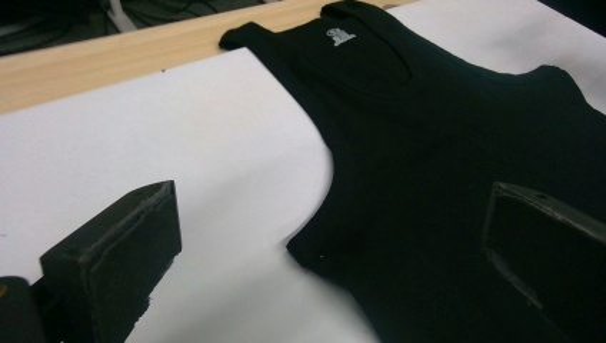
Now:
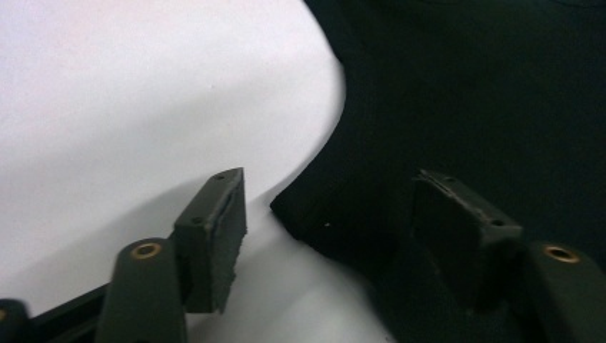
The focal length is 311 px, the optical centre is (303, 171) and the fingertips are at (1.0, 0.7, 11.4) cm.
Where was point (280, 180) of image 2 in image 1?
[291, 232]
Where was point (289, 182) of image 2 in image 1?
[297, 232]
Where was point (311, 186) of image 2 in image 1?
[310, 234]
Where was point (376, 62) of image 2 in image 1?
[355, 148]
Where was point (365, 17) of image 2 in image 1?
[347, 117]
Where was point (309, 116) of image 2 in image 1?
[308, 191]
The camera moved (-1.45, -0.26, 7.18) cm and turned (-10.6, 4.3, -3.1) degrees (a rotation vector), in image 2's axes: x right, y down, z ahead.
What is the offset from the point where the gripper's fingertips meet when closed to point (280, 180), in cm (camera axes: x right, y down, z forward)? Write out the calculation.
Match in image 1: (291, 232)
Lens distortion: small
With the camera's turn undone = (291, 232) rotated by (10.6, -4.3, 3.1) degrees = (266, 173)
Shift in x = 266 - 280 = -14 px
Pixels from centre = 266 - 303 = -37 px
Depth = (focal length × move right - pixels from centre × move ahead) / shift = (311 × (-1.45) - (-37) × 7.18) / (-14) = (-450.95 - (-265.66)) / (-14) = -185.29 / (-14) = 13.2 cm
Right of the camera = (x - centre x) × depth / focal length = (280 - 303) × 13.2 / 311 = -1.0 cm
Down from the camera = (y - centre y) × depth / focal length = (180 - 171) × 13.2 / 311 = 0.4 cm
From the fingertips = (right, down, depth) - fingertips = (-1.0, 0.4, 13.2) - (1.0, 0.7, 11.4) = (-2.0, -0.3, 1.8) cm
Is that point where the fingertips would close? no
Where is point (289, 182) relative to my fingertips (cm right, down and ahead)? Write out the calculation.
Match in image 1: (297, 232)
Lens distortion: small
With the camera's turn undone = (297, 232) rotated by (10.6, -4.3, 3.1) degrees = (272, 173)
Shift in x = 272 - 289 = -17 px
Pixels from centre = 272 - 303 = -31 px
Depth = (focal length × move right - pixels from centre × move ahead) / shift = (311 × (-1.45) - (-31) × 7.18) / (-17) = (-450.95 - (-222.58)) / (-17) = -228.37 / (-17) = 13.4 cm
Right of the camera = (x - centre x) × depth / focal length = (289 - 303) × 13.4 / 311 = -0.6 cm
Down from the camera = (y - centre y) × depth / focal length = (182 - 171) × 13.4 / 311 = 0.5 cm
From the fingertips = (right, down, depth) - fingertips = (-0.6, 0.5, 13.4) - (1.0, 0.7, 11.4) = (-1.6, -0.2, 2.0) cm
Is that point where the fingertips would close? no
